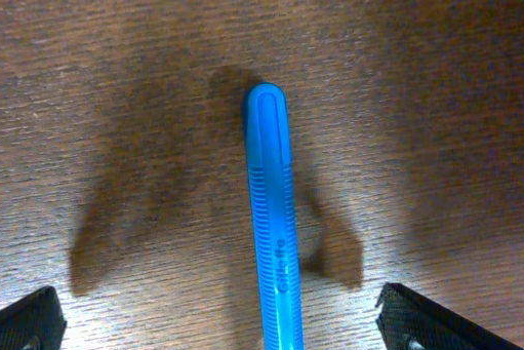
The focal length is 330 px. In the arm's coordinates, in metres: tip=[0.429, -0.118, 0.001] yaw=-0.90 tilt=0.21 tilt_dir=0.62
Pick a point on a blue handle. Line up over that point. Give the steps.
Blue handle: pixel (271, 226)
Where the gripper would land: (221, 285)
Offset right in the image ≈ 0.013 m
Offset up in the image ≈ 0.026 m
Image right, in the arm's axes = (cos(yaw), sin(yaw)) = (cos(-0.90), sin(-0.90)) = (0.622, -0.783)
Image up, in the arm's axes = (-sin(yaw), cos(yaw)) = (0.783, 0.622)
Move = offset right × image right + offset up × image up = 0.013 × (0.622, -0.783) + 0.026 × (0.783, 0.622) = (0.028, 0.006) m
Goal = tip + move = (0.429, -0.118) + (0.028, 0.006) = (0.457, -0.112) m
Length of the move = √(0.028² + 0.006²) = 0.029 m
Lined up already (within 0.02 m)? 0.029 ≥ 0.02, so no
